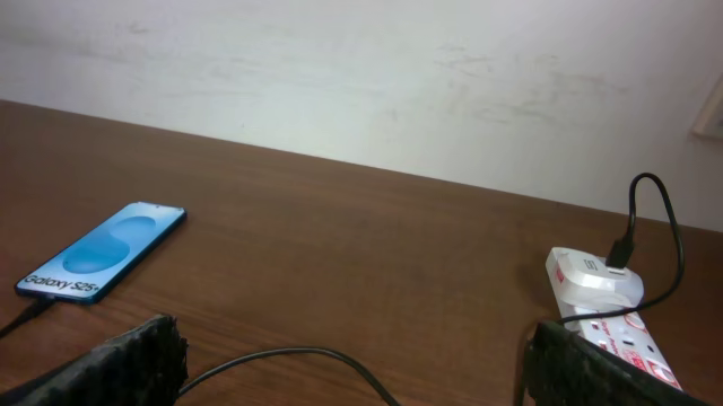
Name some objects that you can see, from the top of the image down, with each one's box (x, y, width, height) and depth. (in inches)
- black charging cable: [558, 173, 127, 152], 13.1 in
- blue smartphone: [15, 202, 171, 101], 13.3 in
- white charger adapter: [548, 247, 96, 64], 12.9 in
- white power strip: [546, 248, 135, 141], 12.1 in
- black charging cable: [0, 298, 55, 40], 12.0 in
- black charging cable: [178, 347, 223, 59], 11.3 in

